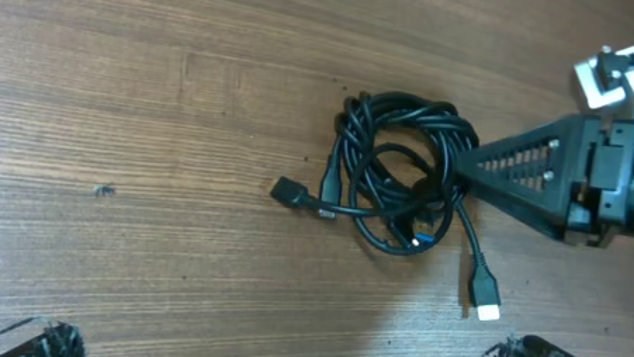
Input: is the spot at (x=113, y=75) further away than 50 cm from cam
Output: no
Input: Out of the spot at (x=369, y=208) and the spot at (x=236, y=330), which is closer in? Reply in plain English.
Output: Should be the spot at (x=236, y=330).
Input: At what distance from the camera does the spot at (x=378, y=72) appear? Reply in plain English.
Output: The spot at (x=378, y=72) sits about 37.6 cm away.
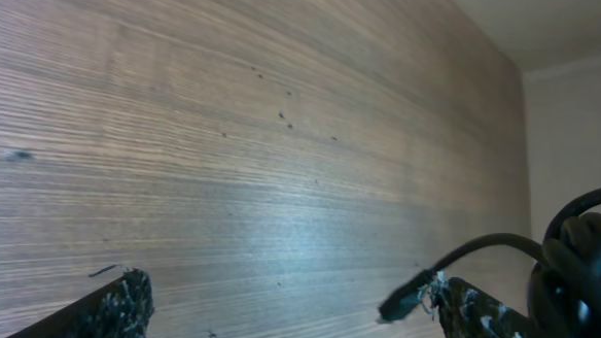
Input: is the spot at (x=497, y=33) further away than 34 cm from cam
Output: yes
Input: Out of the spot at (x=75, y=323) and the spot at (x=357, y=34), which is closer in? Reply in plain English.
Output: Should be the spot at (x=75, y=323).
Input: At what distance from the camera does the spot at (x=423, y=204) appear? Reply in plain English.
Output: The spot at (x=423, y=204) sits about 48.4 cm away.
